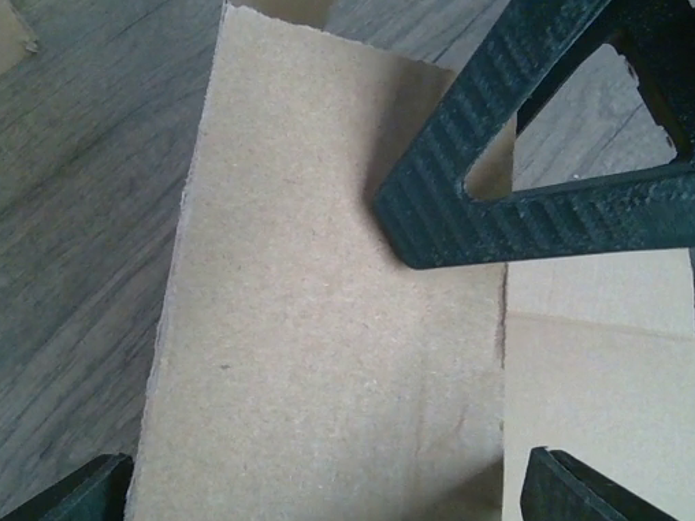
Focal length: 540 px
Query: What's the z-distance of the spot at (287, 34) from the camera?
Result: roughly 0.102 metres
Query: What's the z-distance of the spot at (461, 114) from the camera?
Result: roughly 0.083 metres
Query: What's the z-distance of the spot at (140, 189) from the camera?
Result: roughly 0.276 metres
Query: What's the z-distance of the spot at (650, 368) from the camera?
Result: roughly 0.264 metres
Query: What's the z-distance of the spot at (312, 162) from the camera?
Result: roughly 0.097 metres
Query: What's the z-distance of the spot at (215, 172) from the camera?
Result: roughly 0.092 metres
